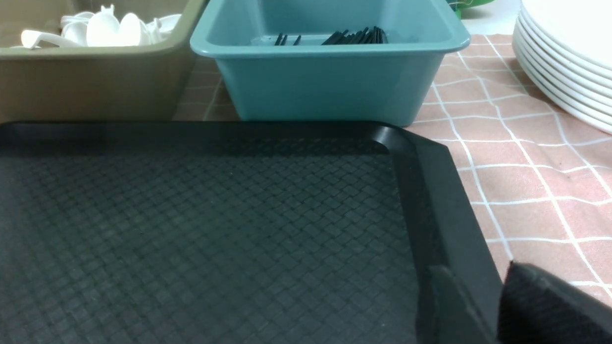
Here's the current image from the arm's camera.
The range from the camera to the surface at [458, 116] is 43.9 cm.
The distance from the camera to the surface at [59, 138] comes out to 41.4 cm.
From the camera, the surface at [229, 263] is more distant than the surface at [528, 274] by 19.8 cm.
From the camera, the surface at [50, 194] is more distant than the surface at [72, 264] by 5.7 cm.
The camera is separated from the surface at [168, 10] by 62.0 cm.
